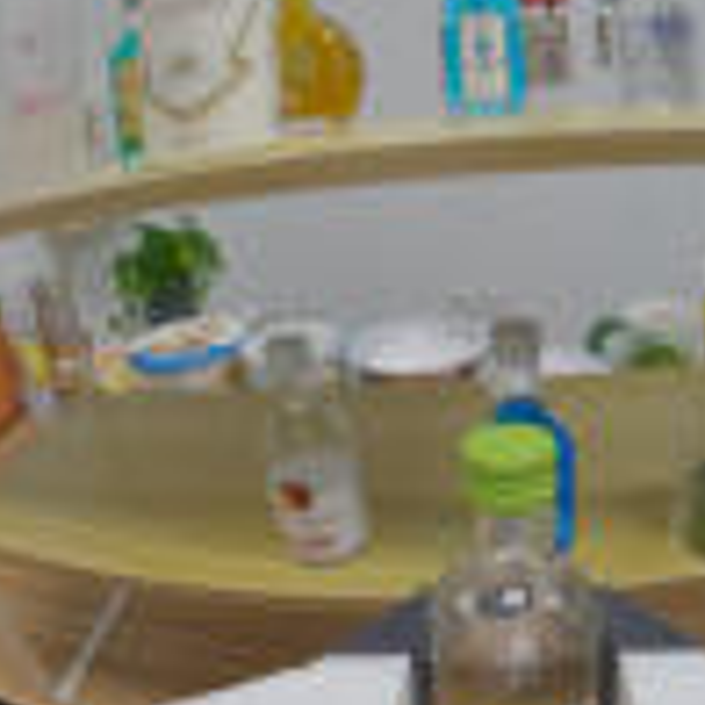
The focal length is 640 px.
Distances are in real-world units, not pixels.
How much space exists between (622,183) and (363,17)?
99.9 cm

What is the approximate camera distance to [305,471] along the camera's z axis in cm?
24.2

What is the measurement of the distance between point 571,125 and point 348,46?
0.506 feet

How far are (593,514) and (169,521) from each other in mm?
208

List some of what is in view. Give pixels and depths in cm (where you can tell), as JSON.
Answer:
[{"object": "green cap", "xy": [507, 471], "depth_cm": 9.9}, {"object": "small plant", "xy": [161, 269], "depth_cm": 147.7}, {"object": "blue-capped bottle", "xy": [564, 485]}, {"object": "blue bottle", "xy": [485, 46], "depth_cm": 25.5}, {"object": "red label", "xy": [312, 492], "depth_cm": 24.4}, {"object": "amber bottle", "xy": [312, 53], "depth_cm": 28.4}]

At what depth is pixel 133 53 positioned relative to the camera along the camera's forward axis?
299 millimetres

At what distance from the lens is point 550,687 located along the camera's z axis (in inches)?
3.91

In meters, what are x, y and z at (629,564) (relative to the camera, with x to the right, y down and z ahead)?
(0.107, 0.089, 0.226)

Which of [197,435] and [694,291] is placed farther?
[694,291]

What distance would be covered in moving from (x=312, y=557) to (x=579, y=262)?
1.90m

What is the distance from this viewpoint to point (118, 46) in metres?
0.30

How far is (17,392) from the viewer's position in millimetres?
837

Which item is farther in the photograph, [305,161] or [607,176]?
[607,176]

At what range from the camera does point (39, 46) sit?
210mm

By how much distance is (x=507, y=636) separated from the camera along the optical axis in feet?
0.33

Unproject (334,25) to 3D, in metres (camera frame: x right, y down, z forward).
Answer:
(-0.016, -0.160, 0.283)

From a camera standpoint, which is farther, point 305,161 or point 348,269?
point 348,269

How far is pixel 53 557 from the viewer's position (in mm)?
286
